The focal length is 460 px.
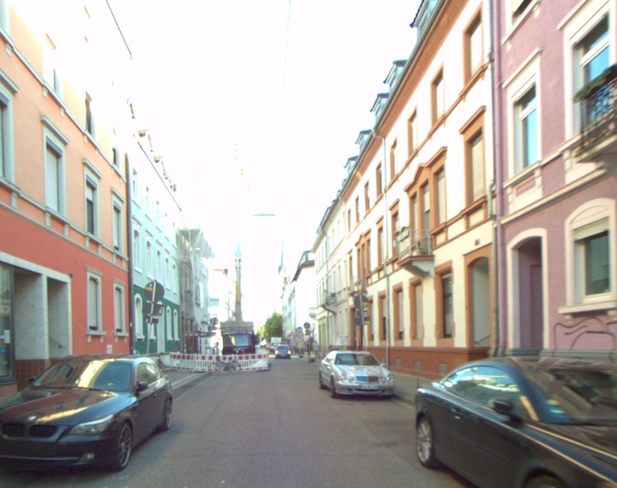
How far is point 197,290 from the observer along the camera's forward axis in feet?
107

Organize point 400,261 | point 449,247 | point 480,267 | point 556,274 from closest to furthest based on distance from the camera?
1. point 556,274
2. point 480,267
3. point 449,247
4. point 400,261

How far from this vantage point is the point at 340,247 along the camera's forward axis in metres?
36.9

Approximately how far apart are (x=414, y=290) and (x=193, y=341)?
2158 cm

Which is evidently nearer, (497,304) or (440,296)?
(497,304)

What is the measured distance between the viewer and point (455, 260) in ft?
50.0

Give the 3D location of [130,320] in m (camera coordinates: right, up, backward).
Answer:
(-7.73, -3.22, -18.93)

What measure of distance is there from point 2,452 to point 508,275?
37.4 feet

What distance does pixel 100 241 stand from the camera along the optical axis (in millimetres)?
16294

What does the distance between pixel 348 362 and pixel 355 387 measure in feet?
11.5

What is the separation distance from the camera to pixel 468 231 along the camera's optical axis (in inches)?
568

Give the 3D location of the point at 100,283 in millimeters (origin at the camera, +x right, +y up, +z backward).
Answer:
(-7443, -1333, -15689)

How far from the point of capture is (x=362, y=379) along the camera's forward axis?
1241 centimetres

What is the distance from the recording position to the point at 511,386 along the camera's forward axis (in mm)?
4186

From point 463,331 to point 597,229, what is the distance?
5.88m

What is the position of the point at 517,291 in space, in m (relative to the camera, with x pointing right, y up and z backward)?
(4.99, -1.22, -11.76)

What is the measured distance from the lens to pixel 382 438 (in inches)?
297

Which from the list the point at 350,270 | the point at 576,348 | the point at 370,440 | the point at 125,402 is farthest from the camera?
the point at 350,270

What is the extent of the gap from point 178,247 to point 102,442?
27638 mm

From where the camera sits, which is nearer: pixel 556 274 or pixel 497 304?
pixel 556 274

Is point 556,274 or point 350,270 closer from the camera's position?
point 556,274

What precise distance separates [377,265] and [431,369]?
930 cm

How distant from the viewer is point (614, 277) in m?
8.53
